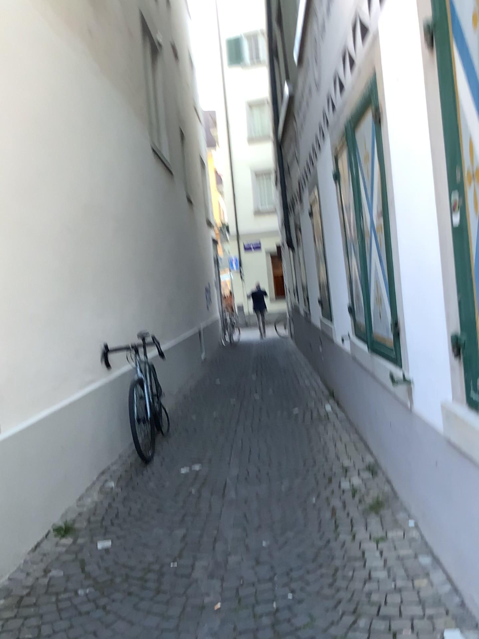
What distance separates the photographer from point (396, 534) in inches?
105

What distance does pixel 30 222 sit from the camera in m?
3.28

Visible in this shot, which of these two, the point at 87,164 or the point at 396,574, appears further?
the point at 87,164

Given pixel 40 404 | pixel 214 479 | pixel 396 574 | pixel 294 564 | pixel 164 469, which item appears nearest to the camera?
pixel 396 574

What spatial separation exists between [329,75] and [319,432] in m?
2.91

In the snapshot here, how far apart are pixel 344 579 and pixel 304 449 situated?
191 centimetres

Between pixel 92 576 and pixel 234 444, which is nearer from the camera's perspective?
pixel 92 576

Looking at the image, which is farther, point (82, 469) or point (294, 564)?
point (82, 469)

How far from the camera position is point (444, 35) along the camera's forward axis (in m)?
1.69

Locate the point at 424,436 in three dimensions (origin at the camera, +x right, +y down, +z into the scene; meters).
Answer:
(0.81, 0.54, 2.32)

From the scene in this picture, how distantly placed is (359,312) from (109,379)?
7.22 ft

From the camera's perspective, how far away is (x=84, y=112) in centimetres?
453

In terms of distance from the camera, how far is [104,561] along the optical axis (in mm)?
2723

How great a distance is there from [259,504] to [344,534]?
27.7 inches

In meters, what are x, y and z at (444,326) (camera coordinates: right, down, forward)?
(0.78, 0.05, 2.00)

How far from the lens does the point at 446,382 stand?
2.07 m

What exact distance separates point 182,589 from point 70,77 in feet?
12.5

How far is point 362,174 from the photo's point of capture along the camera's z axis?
3.17 metres

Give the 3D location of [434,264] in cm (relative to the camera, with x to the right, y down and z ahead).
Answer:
(75, -18, 202)

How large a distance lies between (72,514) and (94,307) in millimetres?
1706

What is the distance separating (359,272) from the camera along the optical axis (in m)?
3.54

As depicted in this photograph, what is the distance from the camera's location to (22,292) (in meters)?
3.12

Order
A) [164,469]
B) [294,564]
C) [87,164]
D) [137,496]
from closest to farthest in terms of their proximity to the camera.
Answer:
[294,564], [137,496], [164,469], [87,164]
